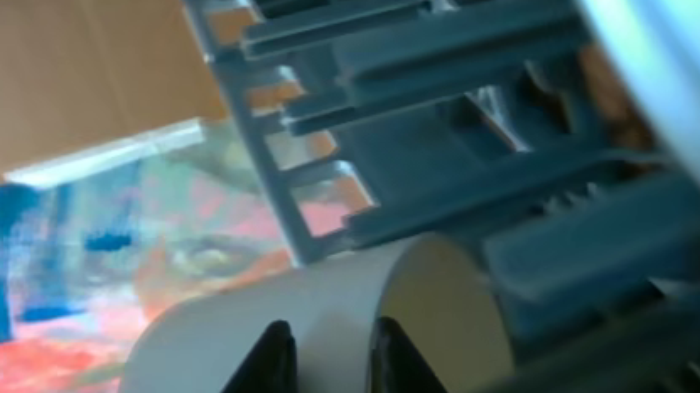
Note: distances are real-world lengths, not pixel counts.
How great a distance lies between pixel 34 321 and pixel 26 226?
186mm

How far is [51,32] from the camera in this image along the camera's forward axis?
20.83 inches

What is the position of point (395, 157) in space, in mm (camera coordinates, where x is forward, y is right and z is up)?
(235, 19, 17)

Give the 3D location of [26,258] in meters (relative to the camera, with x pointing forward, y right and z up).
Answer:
(0.703, -0.427, -0.082)

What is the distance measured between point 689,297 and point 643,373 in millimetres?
21

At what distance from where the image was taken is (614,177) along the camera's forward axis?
166 mm

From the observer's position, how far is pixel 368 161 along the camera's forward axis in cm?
23.6

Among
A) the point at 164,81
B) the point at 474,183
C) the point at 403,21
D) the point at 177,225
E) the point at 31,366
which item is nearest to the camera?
the point at 474,183

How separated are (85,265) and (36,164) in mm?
186

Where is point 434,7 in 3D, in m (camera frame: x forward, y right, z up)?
(0.217, 0.034, 0.076)

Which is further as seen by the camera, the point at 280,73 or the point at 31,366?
the point at 31,366

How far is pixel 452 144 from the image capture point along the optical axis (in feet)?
0.773

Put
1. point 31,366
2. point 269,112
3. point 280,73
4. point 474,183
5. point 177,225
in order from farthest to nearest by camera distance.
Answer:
point 31,366
point 177,225
point 280,73
point 269,112
point 474,183

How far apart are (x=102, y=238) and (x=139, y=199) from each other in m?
0.079

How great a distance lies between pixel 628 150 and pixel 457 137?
0.084 meters

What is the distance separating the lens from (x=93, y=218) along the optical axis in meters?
0.704

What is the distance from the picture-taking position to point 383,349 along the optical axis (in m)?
0.081

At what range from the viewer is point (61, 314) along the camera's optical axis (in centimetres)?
79.3

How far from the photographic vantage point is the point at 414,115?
250mm

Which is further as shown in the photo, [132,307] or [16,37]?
[132,307]

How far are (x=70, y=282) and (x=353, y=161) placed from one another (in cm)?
66.9

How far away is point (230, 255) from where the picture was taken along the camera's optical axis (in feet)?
2.806

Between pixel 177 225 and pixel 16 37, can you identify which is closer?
pixel 16 37
